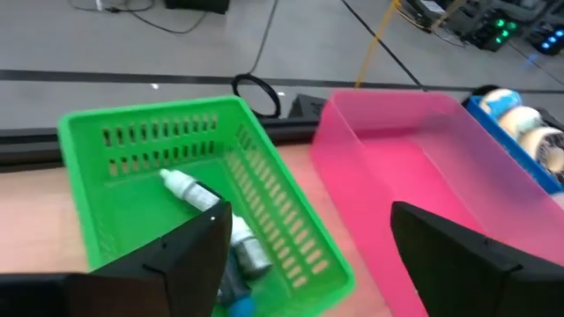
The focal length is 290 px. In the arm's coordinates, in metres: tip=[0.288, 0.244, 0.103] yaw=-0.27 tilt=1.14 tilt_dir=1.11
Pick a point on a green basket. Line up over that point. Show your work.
Green basket: pixel (133, 150)
Going straight down, the gripper lands at: (245, 290)
Error right in the image ~ -0.089 m
Error up in the image ~ 0.076 m
Image right, in the arm's axes = (cos(yaw), sin(yaw)) = (cos(-0.27), sin(-0.27)) = (0.964, -0.267)
Image up, in the arm's axes = (-sin(yaw), cos(yaw)) = (0.267, 0.964)
Move = error right * image right + error up * image up = -0.089 * (0.964, -0.267) + 0.076 * (0.267, 0.964) = (-0.066, 0.097) m
Goal = tip + move = (0.288, 0.244) + (-0.066, 0.097) = (0.222, 0.341) m
Length of the move = sqrt((-0.066)**2 + 0.097**2) = 0.117 m
Lined up already (within 0.02 m)? 0.117 >= 0.02, so no
